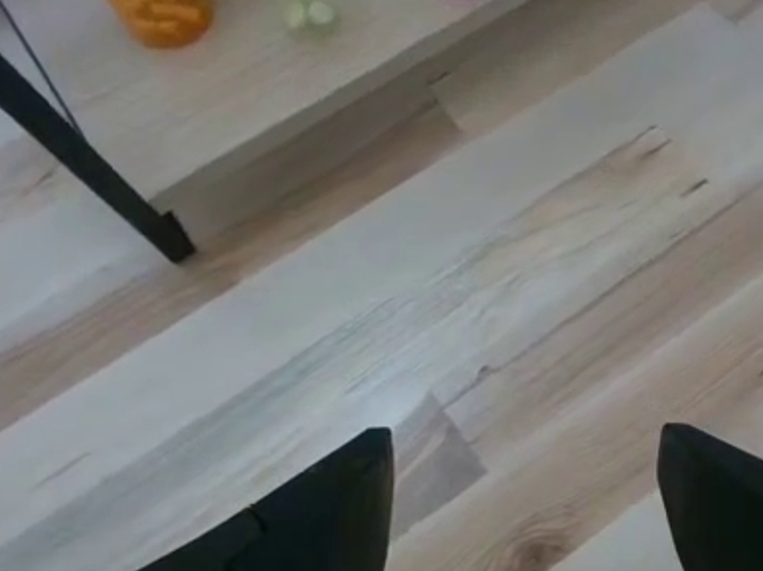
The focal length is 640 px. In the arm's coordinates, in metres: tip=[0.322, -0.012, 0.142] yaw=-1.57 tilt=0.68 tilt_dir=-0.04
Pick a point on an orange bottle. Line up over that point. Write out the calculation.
Orange bottle: at (165, 10)
Going straight down, the gripper lands at: (482, 516)
Offset right in the image ≈ -0.130 m
Offset up in the image ≈ 0.194 m
Image right, in the arm's axes = (cos(yaw), sin(yaw)) = (cos(-1.57), sin(-1.57)) = (0.001, -1.000)
Image up, in the arm's axes = (-sin(yaw), cos(yaw)) = (1.000, 0.001)
Move = offset right × image right + offset up × image up = -0.130 × (0.001, -1.000) + 0.194 × (1.000, 0.001) = (0.194, 0.130) m
Target = tip + move = (0.322, -0.012) + (0.194, 0.130) = (0.516, 0.118) m
Distance to move = √(0.194² + 0.130²) = 0.234 m
Already lined up (within 0.02 m)? 0.234 ≥ 0.02, so no
